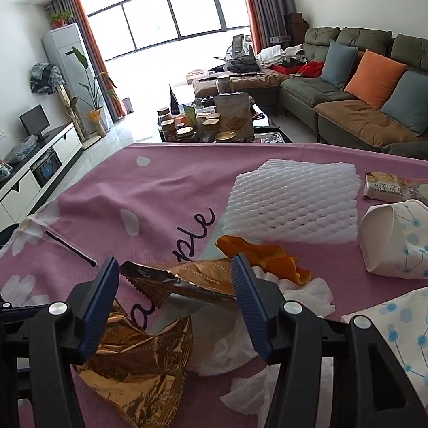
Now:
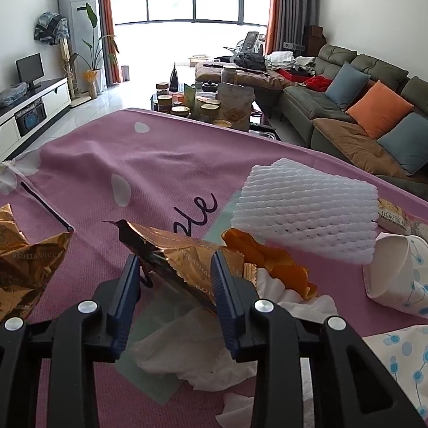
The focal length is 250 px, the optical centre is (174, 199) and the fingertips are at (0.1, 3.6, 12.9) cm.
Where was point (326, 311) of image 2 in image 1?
[318, 292]
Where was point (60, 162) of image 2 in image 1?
[76, 208]
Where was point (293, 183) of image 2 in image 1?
[272, 183]
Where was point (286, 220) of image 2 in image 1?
[269, 217]
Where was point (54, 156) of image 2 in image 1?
[70, 204]
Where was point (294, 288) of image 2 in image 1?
[286, 277]
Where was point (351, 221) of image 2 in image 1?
[329, 204]
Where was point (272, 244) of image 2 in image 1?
[264, 242]
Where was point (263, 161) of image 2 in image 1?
[253, 166]
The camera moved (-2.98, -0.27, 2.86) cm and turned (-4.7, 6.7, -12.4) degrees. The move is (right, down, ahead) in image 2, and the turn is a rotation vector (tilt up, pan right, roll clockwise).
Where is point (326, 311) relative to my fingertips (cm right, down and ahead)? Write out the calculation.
Same point in image 1: (318, 292)
Lens distortion: too large to triangulate
Estimated depth ≈ 12.1 cm
Right of the camera ≈ 9.4 cm
Down from the camera ≈ 6.8 cm
From the fingertips = (right, down, depth) − fingertips = (9.4, 6.8, 12.1) − (0.1, 3.6, 12.9) = (9.3, 3.2, -0.8) cm
Is that point where the fingertips would close? no
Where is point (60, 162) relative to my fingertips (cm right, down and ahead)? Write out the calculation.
Same point in image 1: (76, 208)
Lens distortion: too large to triangulate
Estimated depth ≈ 26.9 cm
Right of the camera ≈ -13.4 cm
Down from the camera ≈ -4.3 cm
From the fingertips = (right, down, depth) − fingertips = (-13.4, -4.3, 26.9) − (0.1, 3.6, 12.9) = (-13.5, -7.9, 14.0) cm
Is that point where the fingertips would close? no
